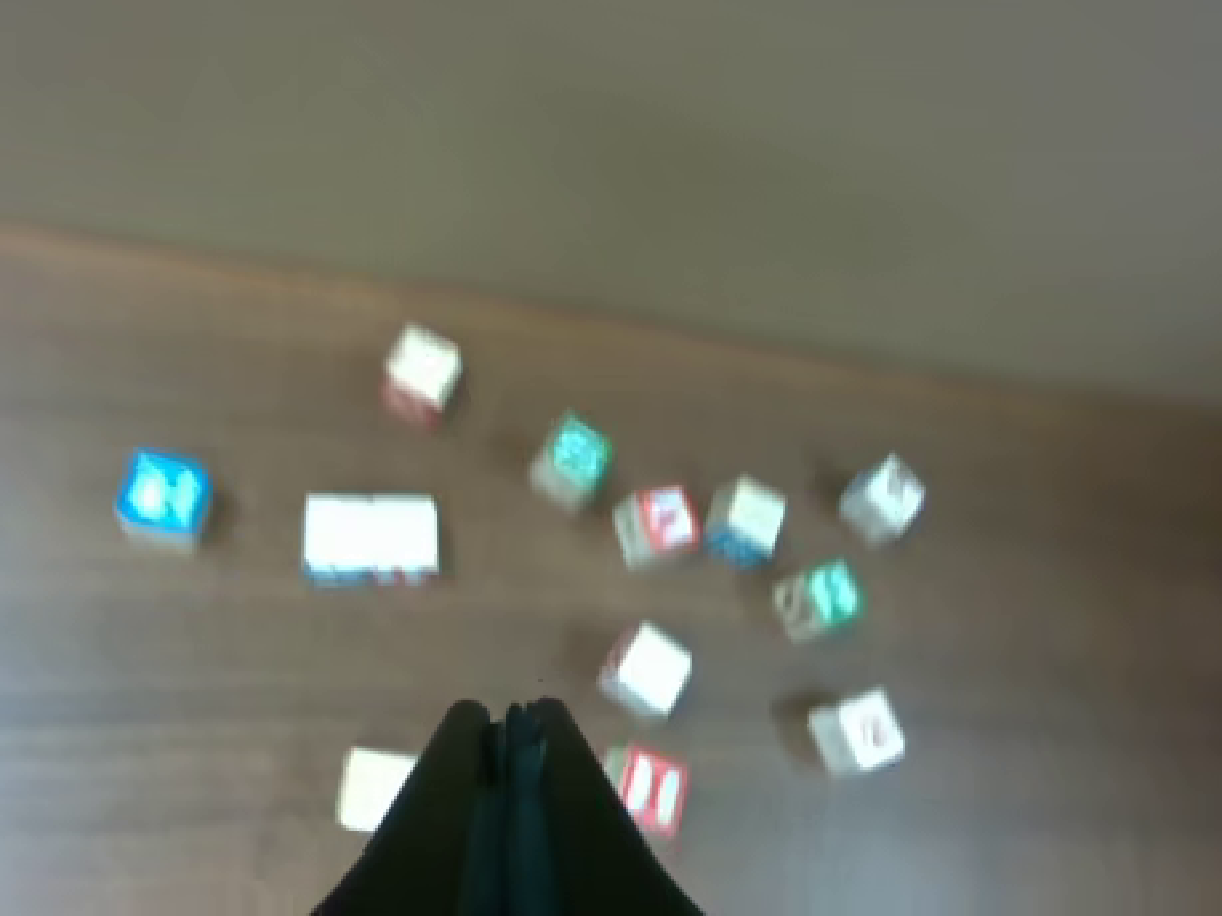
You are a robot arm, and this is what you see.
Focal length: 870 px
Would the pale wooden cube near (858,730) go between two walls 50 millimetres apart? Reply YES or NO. YES
